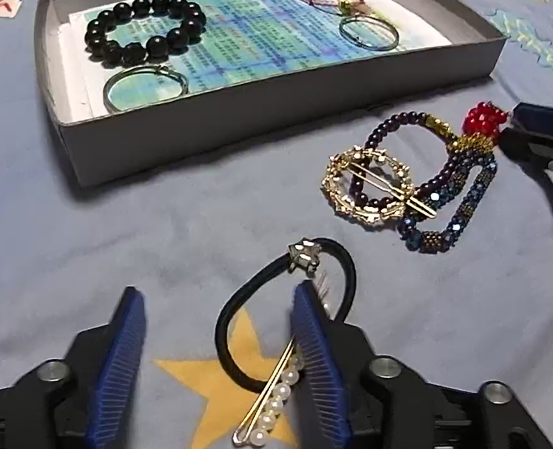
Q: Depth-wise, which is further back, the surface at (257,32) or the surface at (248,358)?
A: surface at (257,32)
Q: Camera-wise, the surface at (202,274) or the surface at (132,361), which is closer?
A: surface at (132,361)
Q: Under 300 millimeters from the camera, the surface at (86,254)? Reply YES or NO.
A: YES
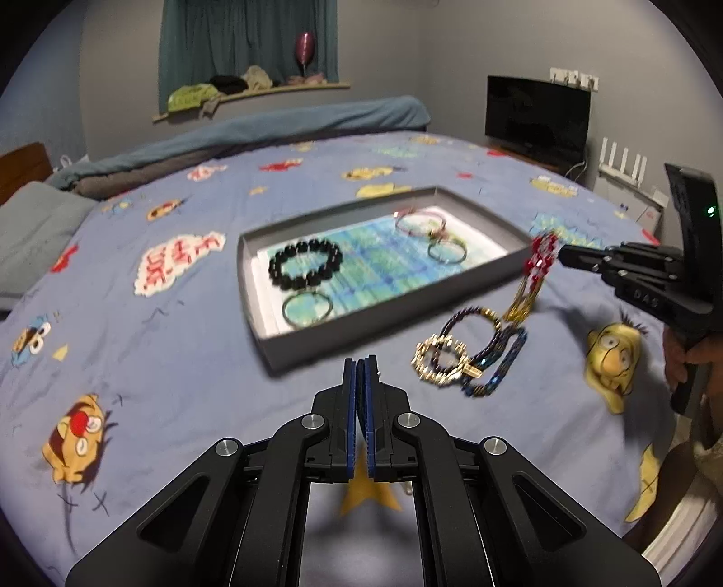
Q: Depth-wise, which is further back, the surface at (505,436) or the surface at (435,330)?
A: surface at (435,330)
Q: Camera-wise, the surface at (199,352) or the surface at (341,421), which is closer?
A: surface at (341,421)
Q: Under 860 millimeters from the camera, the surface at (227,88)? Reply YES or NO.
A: NO
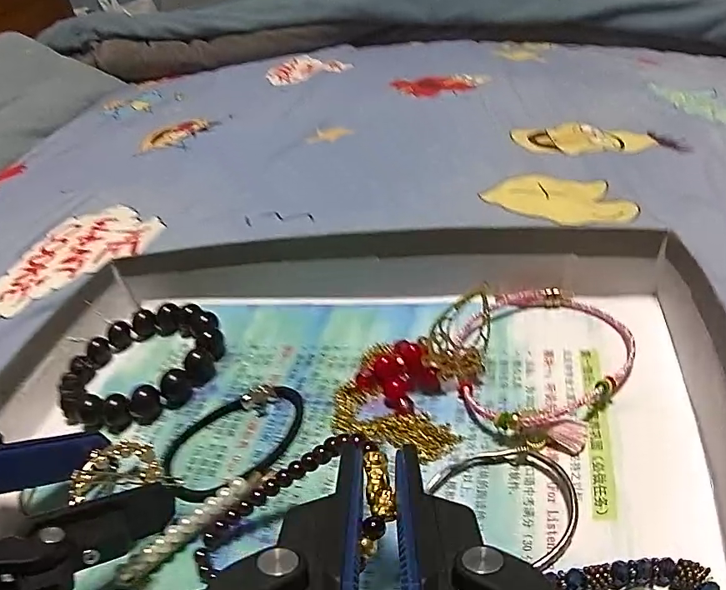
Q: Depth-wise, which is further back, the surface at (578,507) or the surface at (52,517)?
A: surface at (578,507)
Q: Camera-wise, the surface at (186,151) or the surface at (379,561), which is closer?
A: surface at (379,561)
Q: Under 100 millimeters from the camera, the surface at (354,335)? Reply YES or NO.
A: NO
